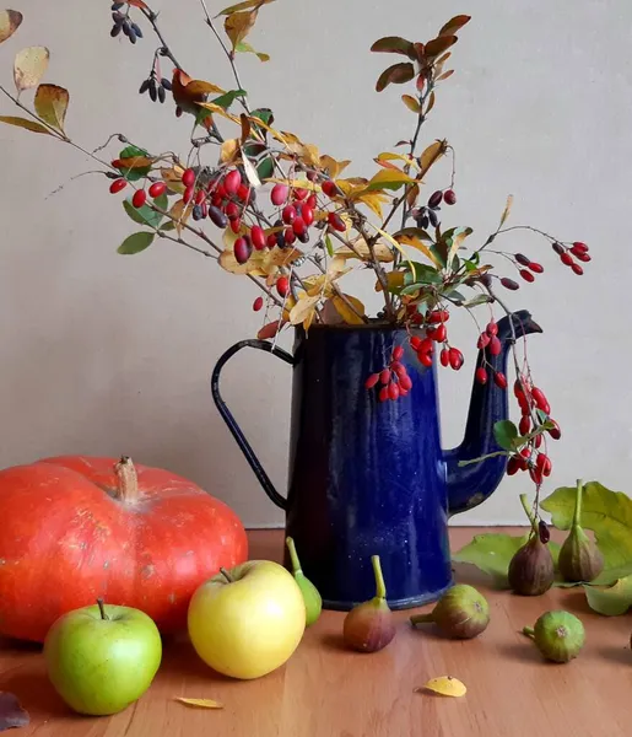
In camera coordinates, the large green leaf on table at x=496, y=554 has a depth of 95.0 cm.
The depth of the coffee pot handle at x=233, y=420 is 90.2 cm.
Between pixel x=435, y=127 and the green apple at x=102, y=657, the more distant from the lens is pixel x=435, y=127.
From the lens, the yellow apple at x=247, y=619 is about 74.7 cm away.
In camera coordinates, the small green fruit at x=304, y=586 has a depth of 81.8 cm.
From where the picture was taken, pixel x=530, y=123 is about 107.2 cm away.
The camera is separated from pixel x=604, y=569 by 92.3 cm.
